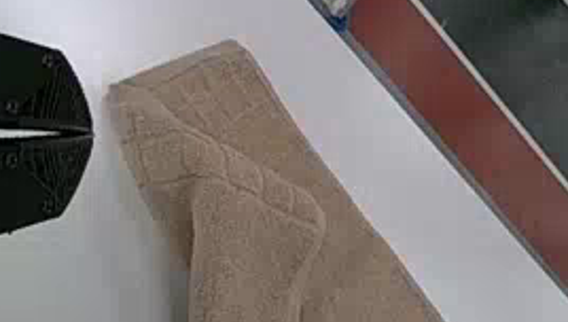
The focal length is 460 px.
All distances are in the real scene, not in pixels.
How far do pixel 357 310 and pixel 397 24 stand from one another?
2405 millimetres

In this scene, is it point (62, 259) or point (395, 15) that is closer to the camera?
point (62, 259)

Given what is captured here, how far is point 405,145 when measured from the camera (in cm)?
53.9

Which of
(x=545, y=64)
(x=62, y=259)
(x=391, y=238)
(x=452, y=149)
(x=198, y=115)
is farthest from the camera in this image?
(x=545, y=64)

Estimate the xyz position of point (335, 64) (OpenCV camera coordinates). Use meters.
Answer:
(0.057, -0.109, 0.516)

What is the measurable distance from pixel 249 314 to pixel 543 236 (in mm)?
2698

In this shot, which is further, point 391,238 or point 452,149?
point 452,149

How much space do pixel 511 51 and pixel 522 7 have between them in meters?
1.091

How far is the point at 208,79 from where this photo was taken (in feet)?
1.238

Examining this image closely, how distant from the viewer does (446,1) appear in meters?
3.195

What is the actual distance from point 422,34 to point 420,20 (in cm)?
13.3

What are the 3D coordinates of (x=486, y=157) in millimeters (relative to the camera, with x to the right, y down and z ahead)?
(1075, -21, 2545)

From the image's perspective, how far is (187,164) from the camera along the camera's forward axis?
0.294 meters

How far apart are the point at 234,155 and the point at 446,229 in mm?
309

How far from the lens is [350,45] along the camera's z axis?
2.135m

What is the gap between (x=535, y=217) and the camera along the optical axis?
262.0 centimetres

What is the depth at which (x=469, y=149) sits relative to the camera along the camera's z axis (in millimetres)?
2462

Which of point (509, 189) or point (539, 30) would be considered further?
point (539, 30)

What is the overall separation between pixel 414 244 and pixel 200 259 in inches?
10.54

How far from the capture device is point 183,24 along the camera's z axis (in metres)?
0.396

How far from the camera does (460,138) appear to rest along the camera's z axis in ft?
8.039

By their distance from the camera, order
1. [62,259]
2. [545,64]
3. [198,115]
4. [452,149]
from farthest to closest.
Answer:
[545,64] > [452,149] > [198,115] > [62,259]

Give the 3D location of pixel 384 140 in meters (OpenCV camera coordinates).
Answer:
(0.110, -0.023, 0.517)
